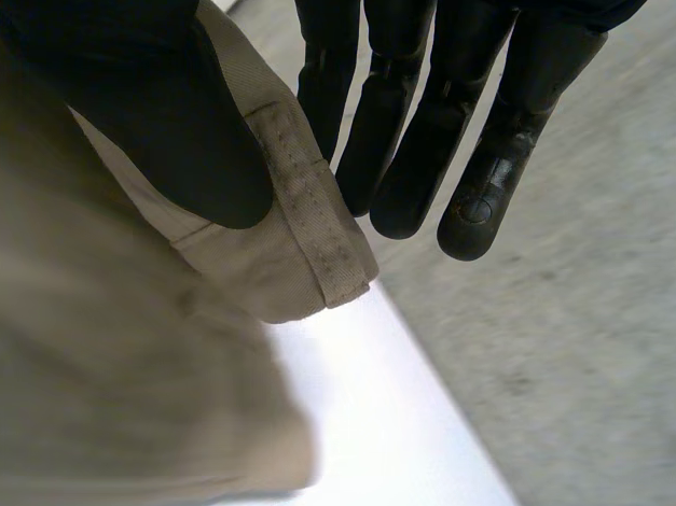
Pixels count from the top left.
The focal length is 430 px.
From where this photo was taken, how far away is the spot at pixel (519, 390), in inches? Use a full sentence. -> Measured from the camera, the spot at pixel (519, 390) is 18.0 inches away.
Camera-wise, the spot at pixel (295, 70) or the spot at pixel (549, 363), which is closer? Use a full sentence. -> Of the spot at pixel (295, 70) and the spot at pixel (549, 363), the shallower in depth is the spot at pixel (549, 363).
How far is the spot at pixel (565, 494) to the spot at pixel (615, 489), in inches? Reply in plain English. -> Straight-line distance, the spot at pixel (565, 494) to the spot at pixel (615, 489): 1.7 inches.
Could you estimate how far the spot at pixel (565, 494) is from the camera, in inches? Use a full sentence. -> The depth at the spot at pixel (565, 494) is 16.7 inches.
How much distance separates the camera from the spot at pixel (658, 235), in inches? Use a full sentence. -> Relative to the camera, the spot at pixel (658, 235) sits at a depth of 16.8 inches.
